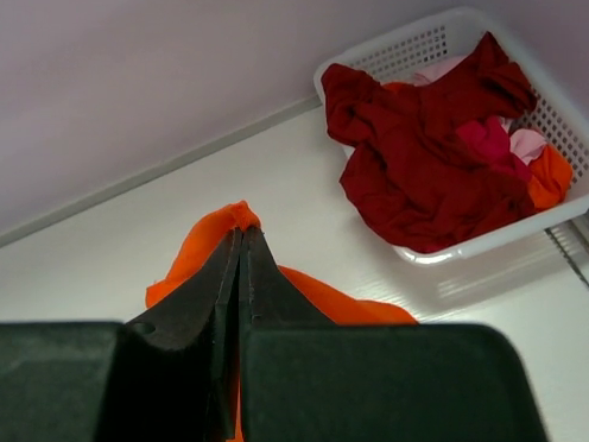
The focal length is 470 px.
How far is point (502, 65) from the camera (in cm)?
60.1
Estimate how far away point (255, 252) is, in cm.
12.2
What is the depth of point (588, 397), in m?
0.489
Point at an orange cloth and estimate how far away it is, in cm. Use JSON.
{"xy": [548, 185], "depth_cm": 56.0}
